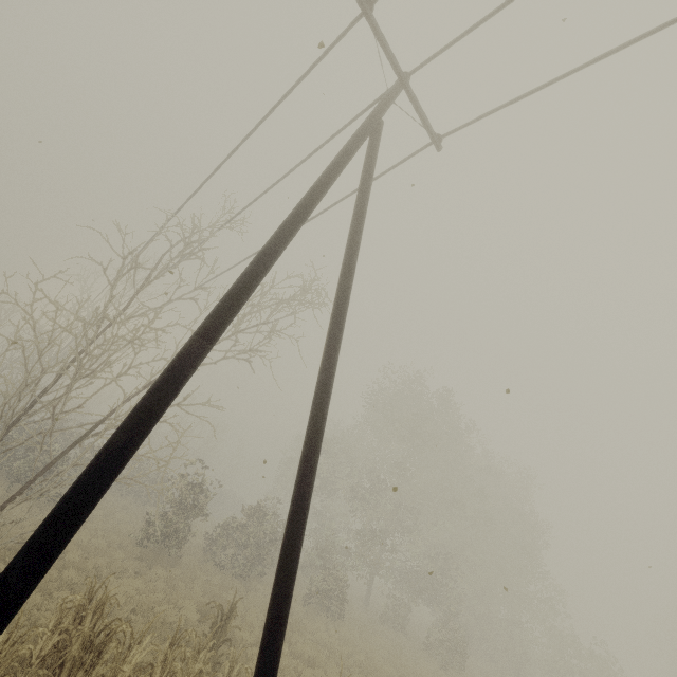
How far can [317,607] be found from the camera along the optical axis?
59.4 feet

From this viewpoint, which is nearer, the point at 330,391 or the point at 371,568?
the point at 330,391

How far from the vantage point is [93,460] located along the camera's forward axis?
9.55ft

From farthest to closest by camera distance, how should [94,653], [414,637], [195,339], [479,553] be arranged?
[479,553] > [414,637] > [94,653] > [195,339]

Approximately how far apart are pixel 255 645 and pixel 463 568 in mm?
19280

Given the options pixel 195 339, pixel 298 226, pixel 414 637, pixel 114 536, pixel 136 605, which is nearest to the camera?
pixel 195 339

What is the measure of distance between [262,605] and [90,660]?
11.4 meters

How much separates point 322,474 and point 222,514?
63.7 ft

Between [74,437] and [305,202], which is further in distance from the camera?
[74,437]

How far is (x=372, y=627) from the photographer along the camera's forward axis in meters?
19.1

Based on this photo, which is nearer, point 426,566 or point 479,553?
point 426,566

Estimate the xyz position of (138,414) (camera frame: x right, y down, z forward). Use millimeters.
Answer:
(-1844, 696, 3113)

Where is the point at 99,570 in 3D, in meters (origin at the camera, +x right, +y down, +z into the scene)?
(-8.04, 7.83, 11.41)

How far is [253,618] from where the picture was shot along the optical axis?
40.2ft

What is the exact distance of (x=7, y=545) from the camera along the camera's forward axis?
33.3 feet

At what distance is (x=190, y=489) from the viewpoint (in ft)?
51.2

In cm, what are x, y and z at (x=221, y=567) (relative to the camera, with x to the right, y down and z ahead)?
(-614, 1203, 1778)

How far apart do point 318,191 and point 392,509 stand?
24093 millimetres

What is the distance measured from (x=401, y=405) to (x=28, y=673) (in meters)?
25.1

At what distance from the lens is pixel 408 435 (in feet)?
81.1

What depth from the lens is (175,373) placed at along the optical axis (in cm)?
334

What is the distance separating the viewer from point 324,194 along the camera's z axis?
4969 millimetres
